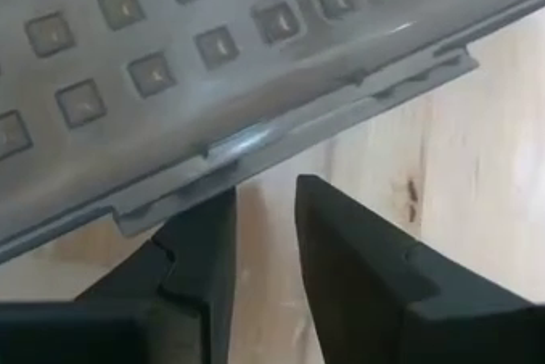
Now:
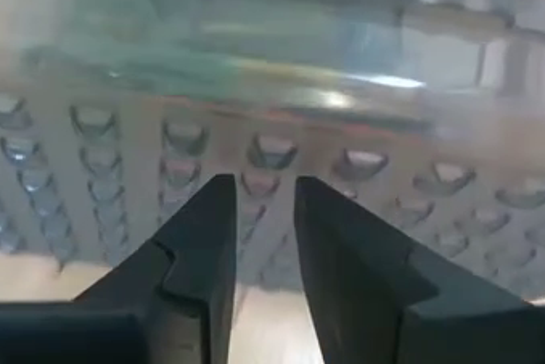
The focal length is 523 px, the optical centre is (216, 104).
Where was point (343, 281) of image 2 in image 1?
on the gripper
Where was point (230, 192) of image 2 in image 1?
on the gripper
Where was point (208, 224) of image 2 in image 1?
on the gripper
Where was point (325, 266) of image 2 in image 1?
on the gripper
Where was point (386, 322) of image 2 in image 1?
on the gripper
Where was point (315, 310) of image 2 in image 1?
on the gripper
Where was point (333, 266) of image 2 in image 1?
on the gripper
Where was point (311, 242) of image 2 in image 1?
on the gripper
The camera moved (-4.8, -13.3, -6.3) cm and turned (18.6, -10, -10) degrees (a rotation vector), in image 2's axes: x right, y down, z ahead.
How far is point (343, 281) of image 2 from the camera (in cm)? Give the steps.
In image 1: it moves with the camera, so can't triangulate
Depth by eye ~ 7.7 cm
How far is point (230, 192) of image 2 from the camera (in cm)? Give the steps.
In image 1: it moves with the camera, so can't triangulate
Depth by eye ~ 9.6 cm
